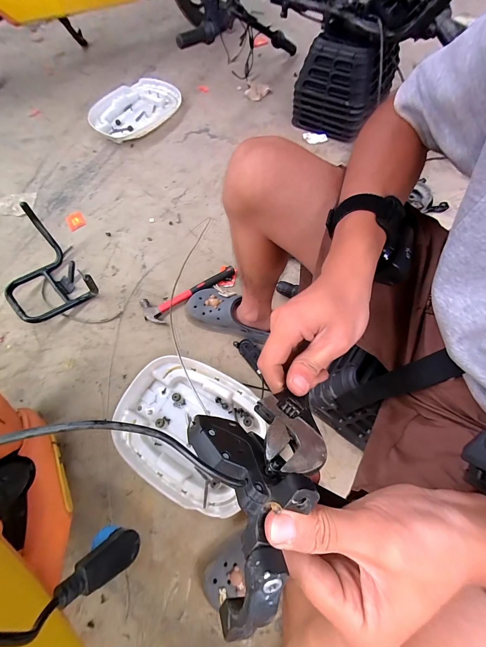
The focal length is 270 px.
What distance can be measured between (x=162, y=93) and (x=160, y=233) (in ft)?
2.38

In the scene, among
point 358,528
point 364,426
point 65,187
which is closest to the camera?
point 358,528

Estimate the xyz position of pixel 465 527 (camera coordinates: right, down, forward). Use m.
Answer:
(0.126, 0.115, 0.153)

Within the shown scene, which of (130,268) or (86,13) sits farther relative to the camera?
(86,13)

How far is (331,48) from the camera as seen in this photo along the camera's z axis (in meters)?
0.79

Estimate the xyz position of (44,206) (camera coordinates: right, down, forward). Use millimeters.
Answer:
(-687, -405, 939)

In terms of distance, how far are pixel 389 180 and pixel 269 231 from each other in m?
0.15

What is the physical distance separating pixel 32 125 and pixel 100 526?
58.43 inches

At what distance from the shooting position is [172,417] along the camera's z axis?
2.123ft

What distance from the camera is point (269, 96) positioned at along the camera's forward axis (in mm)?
1104

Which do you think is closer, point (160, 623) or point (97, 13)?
point (160, 623)

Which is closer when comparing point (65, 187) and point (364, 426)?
point (364, 426)

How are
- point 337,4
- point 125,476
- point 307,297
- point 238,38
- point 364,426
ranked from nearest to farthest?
point 307,297
point 364,426
point 125,476
point 337,4
point 238,38

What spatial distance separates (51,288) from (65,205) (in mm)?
346

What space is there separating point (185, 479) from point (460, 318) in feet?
1.88

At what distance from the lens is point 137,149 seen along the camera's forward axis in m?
1.03

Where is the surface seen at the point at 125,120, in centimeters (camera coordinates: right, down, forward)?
(-47.1, -81.6, 108.6)

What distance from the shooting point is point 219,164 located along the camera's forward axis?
0.96m

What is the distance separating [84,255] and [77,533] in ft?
2.40

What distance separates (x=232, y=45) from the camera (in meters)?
1.12

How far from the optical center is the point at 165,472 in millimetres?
585

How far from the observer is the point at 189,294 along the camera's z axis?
750 mm

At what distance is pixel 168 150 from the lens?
1.01 meters
